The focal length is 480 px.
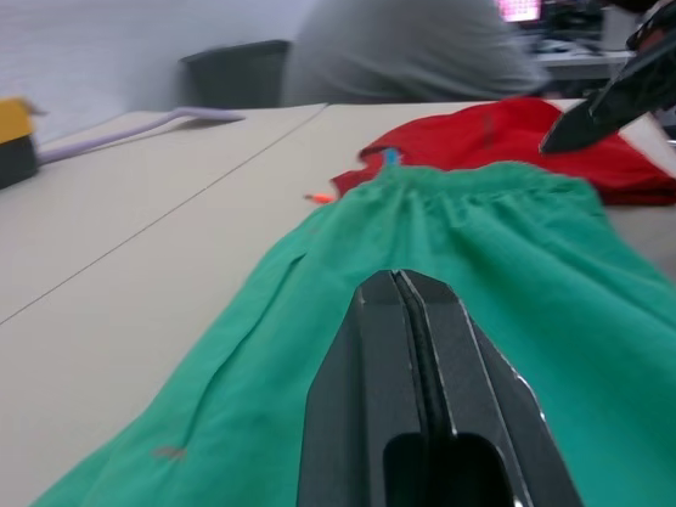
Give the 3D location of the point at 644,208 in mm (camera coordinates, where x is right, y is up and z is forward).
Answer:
(190, 28, 291)

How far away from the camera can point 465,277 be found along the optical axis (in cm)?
20.9

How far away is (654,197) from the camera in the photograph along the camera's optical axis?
0.29m

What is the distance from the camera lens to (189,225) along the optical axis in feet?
1.22

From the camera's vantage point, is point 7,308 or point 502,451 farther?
point 7,308

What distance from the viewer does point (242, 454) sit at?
0.13 meters

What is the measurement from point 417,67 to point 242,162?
0.44m

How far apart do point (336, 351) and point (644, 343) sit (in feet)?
0.39

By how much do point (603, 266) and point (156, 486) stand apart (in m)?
0.17

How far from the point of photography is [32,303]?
0.943 feet

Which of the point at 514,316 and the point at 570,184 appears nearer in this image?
the point at 514,316

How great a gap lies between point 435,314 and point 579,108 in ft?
0.71

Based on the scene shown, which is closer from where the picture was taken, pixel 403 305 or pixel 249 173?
pixel 403 305

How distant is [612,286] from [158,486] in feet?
0.53

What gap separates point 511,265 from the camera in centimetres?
19.2

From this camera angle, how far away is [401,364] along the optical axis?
2.55 inches

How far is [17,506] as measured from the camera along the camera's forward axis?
0.16 m

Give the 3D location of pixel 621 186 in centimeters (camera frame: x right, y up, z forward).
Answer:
(17.7, 4.2, 29.2)

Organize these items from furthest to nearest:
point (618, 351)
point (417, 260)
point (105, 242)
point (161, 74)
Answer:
point (161, 74) → point (105, 242) → point (417, 260) → point (618, 351)

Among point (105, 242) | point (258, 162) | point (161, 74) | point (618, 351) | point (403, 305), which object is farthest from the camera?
point (161, 74)

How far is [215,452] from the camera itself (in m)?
0.12

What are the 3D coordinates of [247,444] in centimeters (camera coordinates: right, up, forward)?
(-2.4, -5.1, 12.8)
